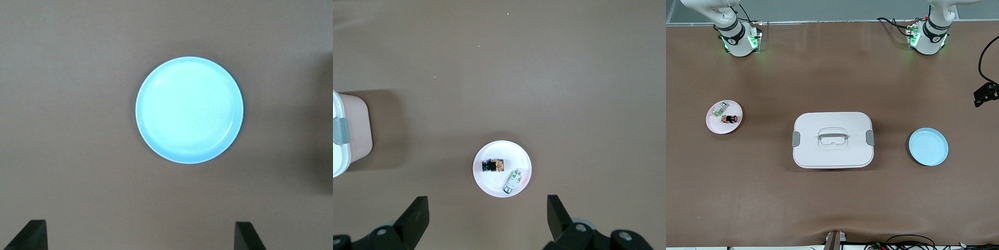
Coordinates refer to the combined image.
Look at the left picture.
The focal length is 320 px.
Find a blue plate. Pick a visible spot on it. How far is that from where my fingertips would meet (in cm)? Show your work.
Where the fingertips would meet: at (140, 239), depth ≈ 16.4 cm
Blue plate: at (188, 110), depth ≈ 55.9 cm
Forward = object depth − fingertip depth = 55.9 − 16.4 = 39.5 cm
Right of the fingertips ≈ 6.0 cm
Down from the fingertips ≈ -7.6 cm
Straight-line distance = √(forward² + right² + down²) = √(39.5² + 6.0² + (-7.6)²) = 40.7 cm
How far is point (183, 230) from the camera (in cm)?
59.3
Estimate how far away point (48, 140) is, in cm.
58.6
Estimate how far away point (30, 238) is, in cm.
13.2
